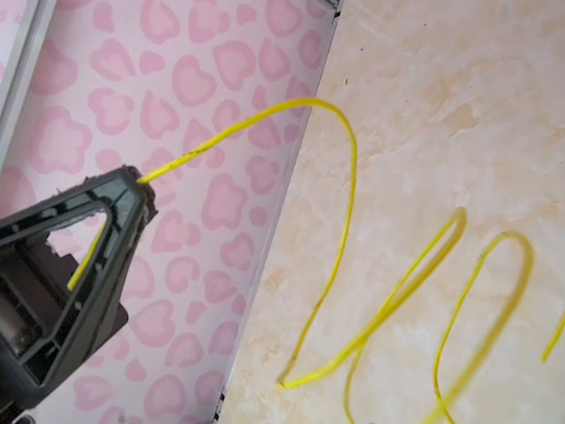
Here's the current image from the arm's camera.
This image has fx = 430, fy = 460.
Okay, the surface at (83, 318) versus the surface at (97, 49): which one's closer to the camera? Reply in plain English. That would be the surface at (83, 318).
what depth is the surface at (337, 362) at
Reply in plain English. 475 mm.
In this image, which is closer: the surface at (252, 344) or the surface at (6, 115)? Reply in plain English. The surface at (6, 115), I think.
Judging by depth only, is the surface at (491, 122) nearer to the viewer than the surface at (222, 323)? yes
